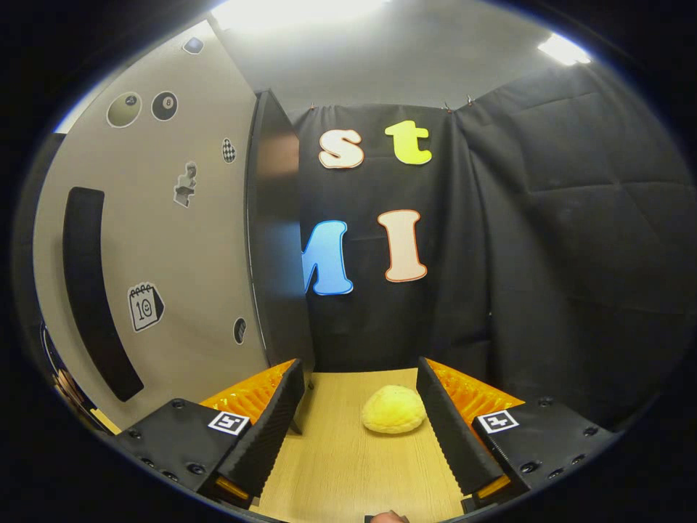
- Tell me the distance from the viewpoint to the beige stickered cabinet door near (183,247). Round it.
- About 0.20 metres.
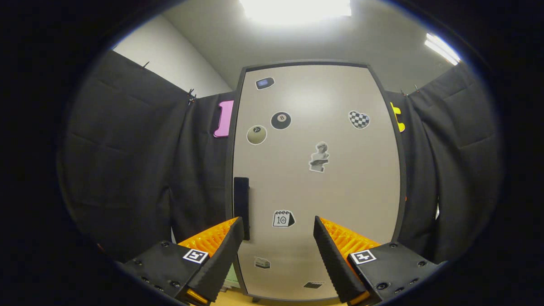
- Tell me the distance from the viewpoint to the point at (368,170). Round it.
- About 0.23 metres.
